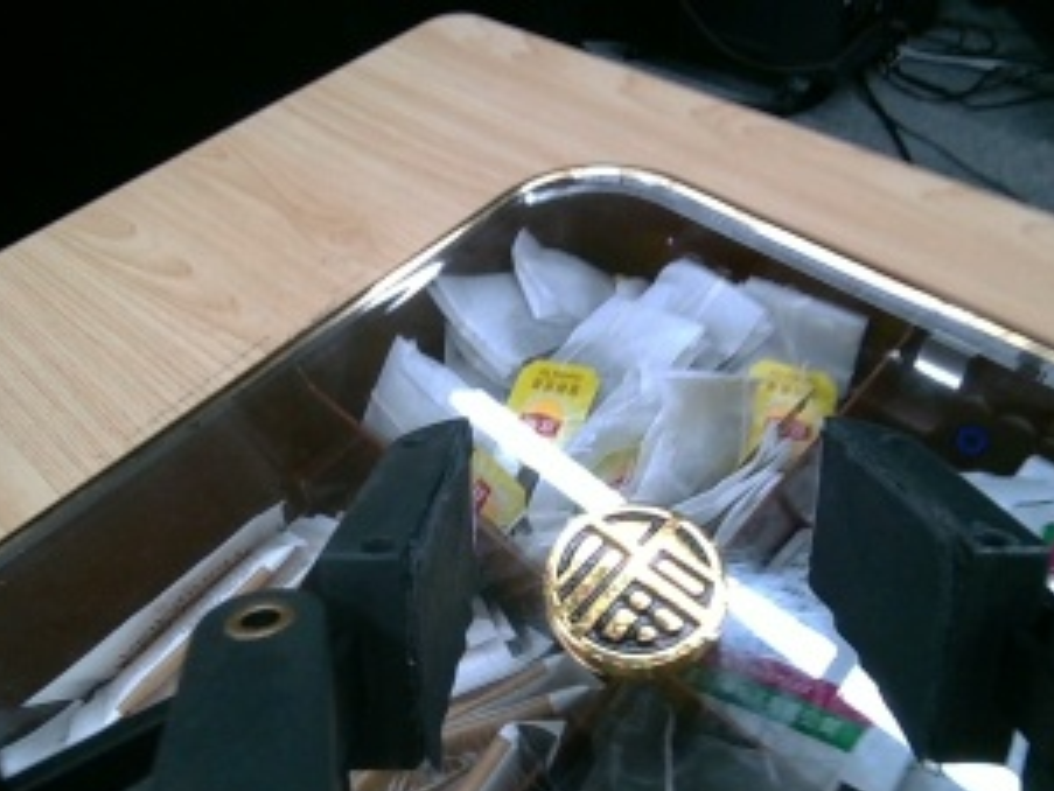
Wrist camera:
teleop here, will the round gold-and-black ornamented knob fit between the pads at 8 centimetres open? Yes
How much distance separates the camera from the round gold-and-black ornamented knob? 14.0 centimetres
